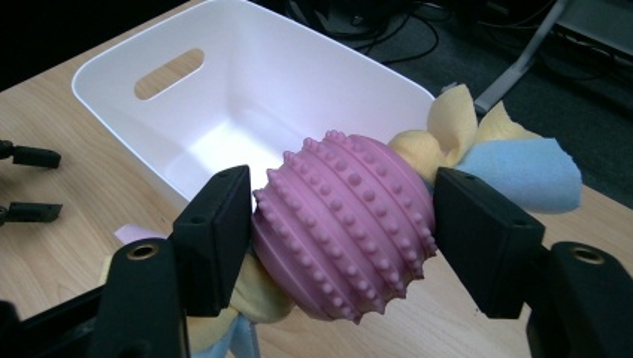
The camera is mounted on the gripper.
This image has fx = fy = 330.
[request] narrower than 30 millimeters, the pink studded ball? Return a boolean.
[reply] False
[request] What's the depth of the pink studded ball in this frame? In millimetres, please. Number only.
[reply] 81
